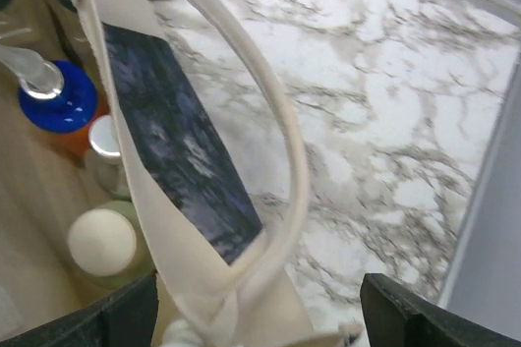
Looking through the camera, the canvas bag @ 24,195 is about 321 millimeters away.
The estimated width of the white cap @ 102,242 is 47 millimeters.
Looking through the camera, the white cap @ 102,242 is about 269 millimeters away.
